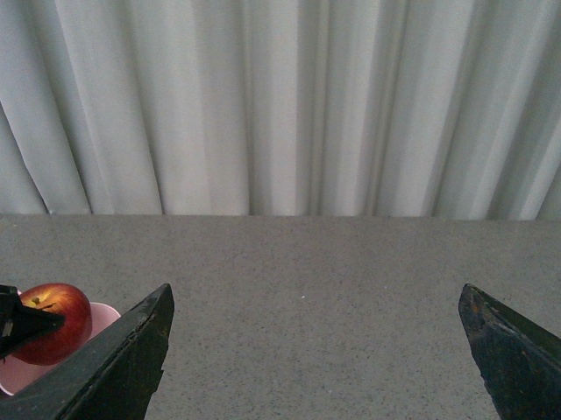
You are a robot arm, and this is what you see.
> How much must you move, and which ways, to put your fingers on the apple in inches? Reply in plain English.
Go 8.9 inches to the left, 7.1 inches down and 7.2 inches forward.
